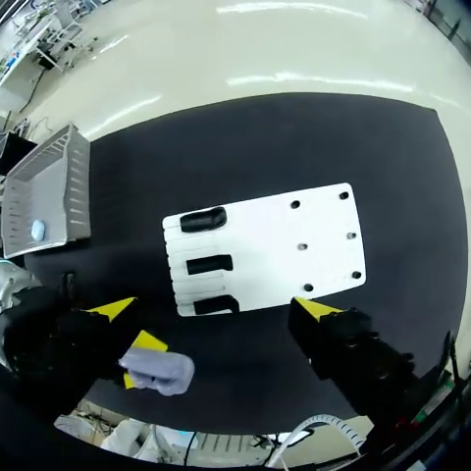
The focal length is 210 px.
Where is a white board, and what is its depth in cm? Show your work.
Pixel: (285, 247)
Endpoints: (256, 199), (275, 305)
Apparent span = sqrt((275 - 256)^2 + (305 - 199)^2) = 108 px
True span: about 15.6 cm
Depth = focal length * true span / apparent span = 210 * 15.6 / 108 = 30.3 cm
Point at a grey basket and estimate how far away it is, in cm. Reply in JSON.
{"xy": [47, 186], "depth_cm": 37.4}
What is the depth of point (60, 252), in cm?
35.3
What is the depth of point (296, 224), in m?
0.281
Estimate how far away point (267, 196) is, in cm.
29.2
